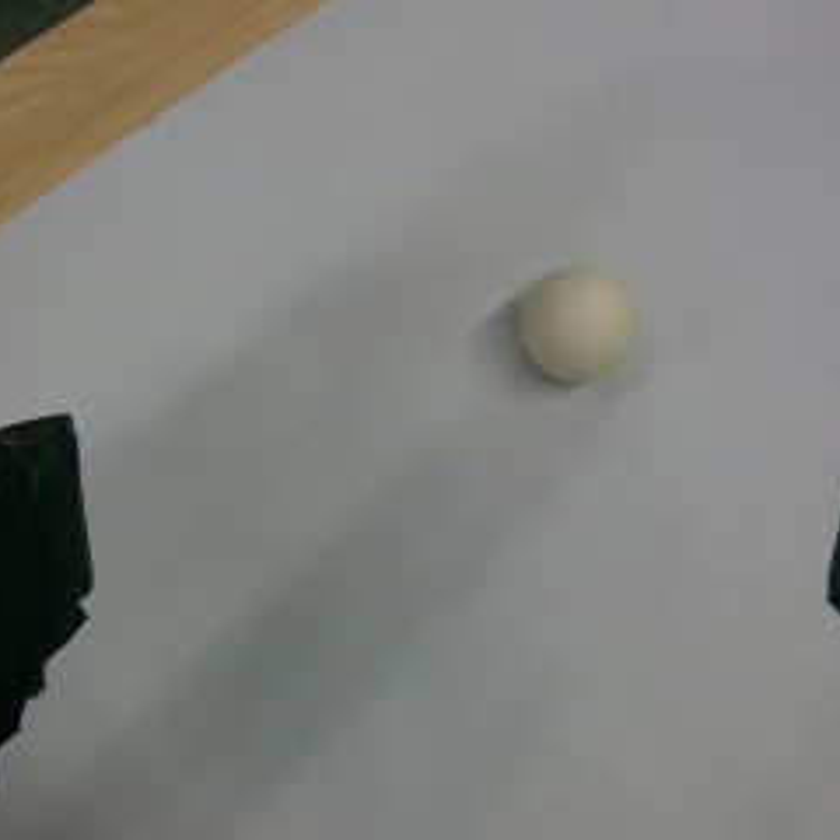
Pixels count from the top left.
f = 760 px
The scene depth at the ball is 24.8 cm.
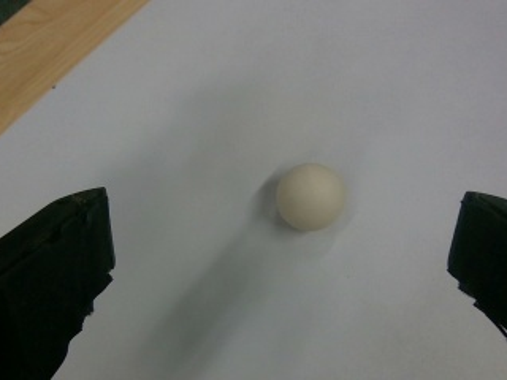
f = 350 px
The scene depth at the ball is 18.6 cm.
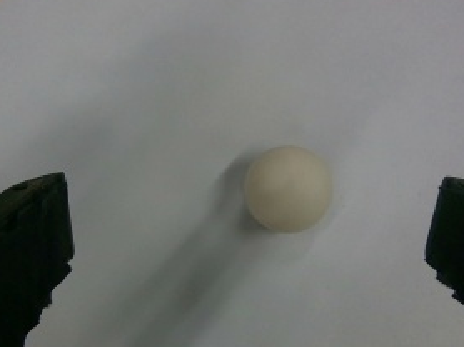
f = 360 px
The scene depth at the ball is 15.1 cm.
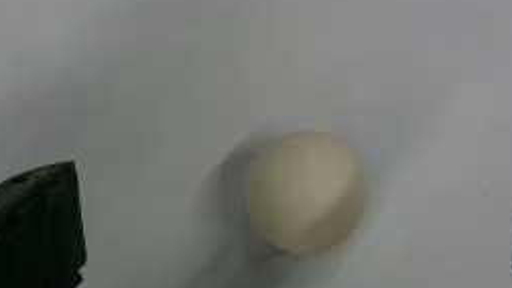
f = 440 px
The scene depth at the smooth cream ball is 12.8 cm.
